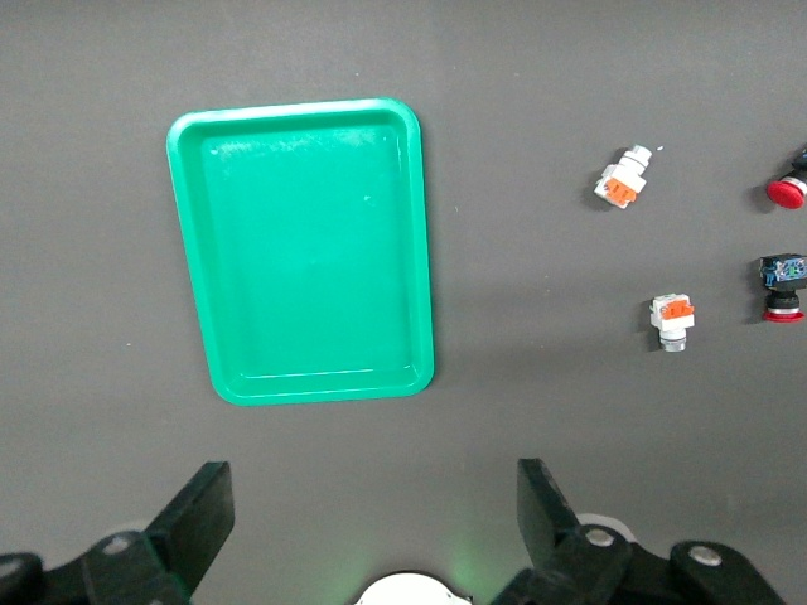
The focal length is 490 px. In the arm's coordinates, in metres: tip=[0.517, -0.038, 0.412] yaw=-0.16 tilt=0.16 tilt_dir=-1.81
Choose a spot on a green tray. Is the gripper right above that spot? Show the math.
Green tray: pixel (303, 252)
Spot straight below the gripper: (402, 273)
Gap right in the picture: about -0.113 m
Gap up in the picture: about 0.028 m
Picture right, in the arm's axes = (cos(yaw), sin(yaw)) = (cos(-0.16), sin(-0.16)) = (0.987, -0.159)
Picture up, in the arm's axes = (-sin(yaw), cos(yaw)) = (0.159, 0.987)
Move = gap right * picture right + gap up * picture up = -0.113 * (0.987, -0.159) + 0.028 * (0.159, 0.987) = (-0.107, 0.046) m
Goal = tip + move = (0.517, -0.038) + (-0.107, 0.046) = (0.410, 0.008) m
Distance to move = sqrt((-0.107)^2 + 0.046^2) = 0.116 m
Lined up (within 0.02 m)? 0.116 >= 0.02, so no
